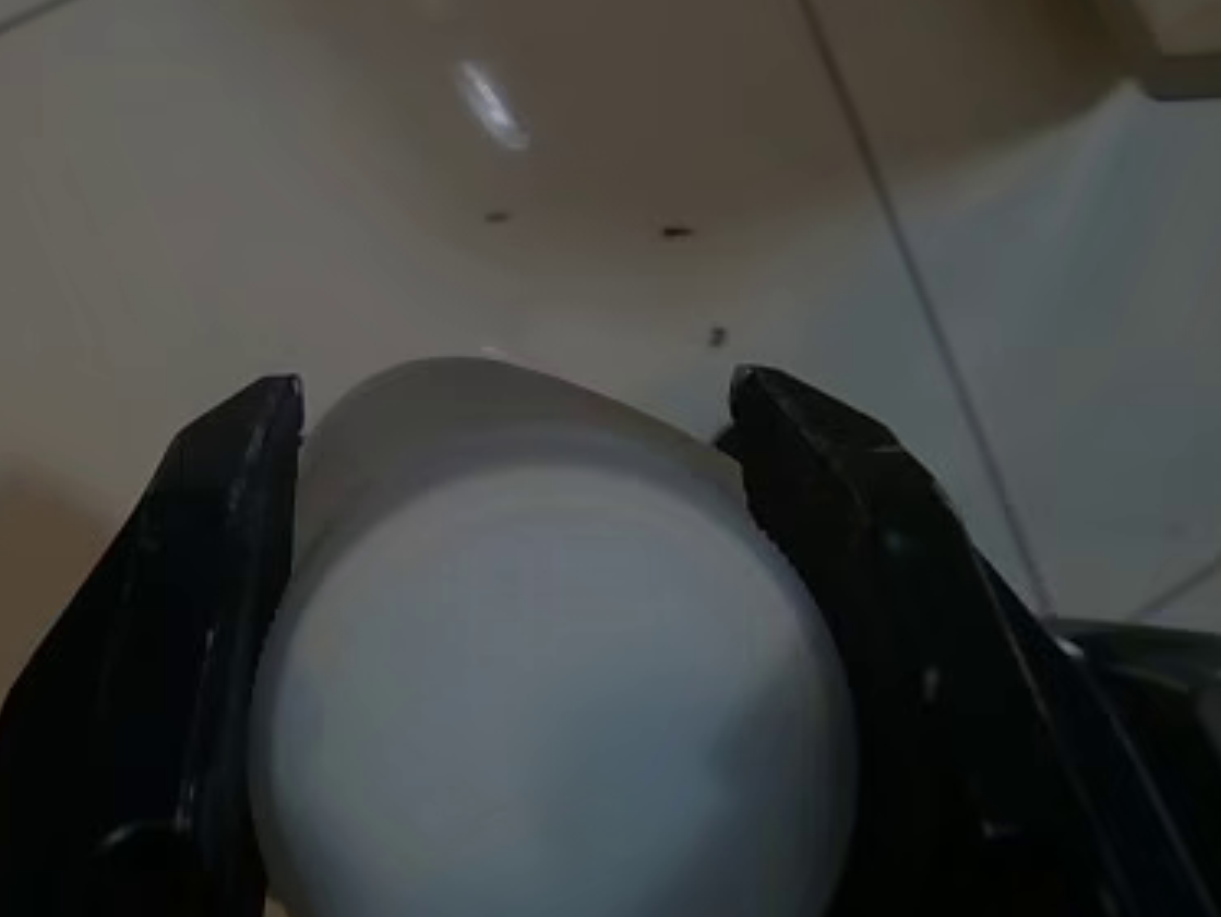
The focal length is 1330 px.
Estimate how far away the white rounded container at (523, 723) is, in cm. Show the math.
True size ≈ 3.4 cm
Opposite edges: (258, 673), (857, 786)
Size in pixels = √((857 - 258)² + (786 - 673)²) = 610 px
Distance from the camera = focal length × true size / size in pixels = 1330 × 3.4 / 610 = 7.4 cm
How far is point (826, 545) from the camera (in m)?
0.09
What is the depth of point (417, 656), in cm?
7.5
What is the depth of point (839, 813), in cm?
7.4
